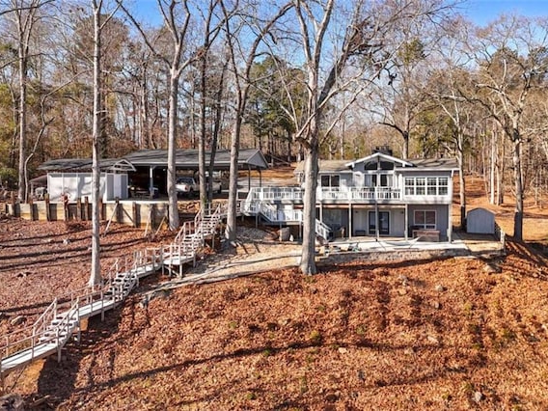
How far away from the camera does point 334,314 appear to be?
13.3 meters

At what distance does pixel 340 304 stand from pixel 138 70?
3286 cm

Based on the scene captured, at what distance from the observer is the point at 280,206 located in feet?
73.0

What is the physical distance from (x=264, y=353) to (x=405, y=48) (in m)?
16.0

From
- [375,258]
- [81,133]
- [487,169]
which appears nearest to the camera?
[375,258]

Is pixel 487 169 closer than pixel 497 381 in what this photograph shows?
No

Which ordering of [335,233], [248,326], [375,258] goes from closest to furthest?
[248,326]
[375,258]
[335,233]

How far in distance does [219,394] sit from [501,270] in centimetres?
1228

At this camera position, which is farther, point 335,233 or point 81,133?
point 81,133

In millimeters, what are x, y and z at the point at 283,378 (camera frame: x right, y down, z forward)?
(231, 4369, 10540)

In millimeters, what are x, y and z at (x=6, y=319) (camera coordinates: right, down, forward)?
(-8000, 3417, 12428)

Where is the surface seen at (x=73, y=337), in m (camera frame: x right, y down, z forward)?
(-5.71, 3.76, 11.88)

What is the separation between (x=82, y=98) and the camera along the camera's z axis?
38659 mm

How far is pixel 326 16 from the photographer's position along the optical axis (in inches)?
582

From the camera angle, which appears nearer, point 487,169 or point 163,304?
point 163,304

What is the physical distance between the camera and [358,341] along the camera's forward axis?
12.1 meters

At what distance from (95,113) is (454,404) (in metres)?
13.8

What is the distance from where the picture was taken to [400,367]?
36.5 ft

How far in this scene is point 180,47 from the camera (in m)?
19.7

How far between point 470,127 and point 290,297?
130 ft

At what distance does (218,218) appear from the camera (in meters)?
19.9

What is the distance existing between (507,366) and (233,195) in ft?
40.9

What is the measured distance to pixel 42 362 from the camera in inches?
429
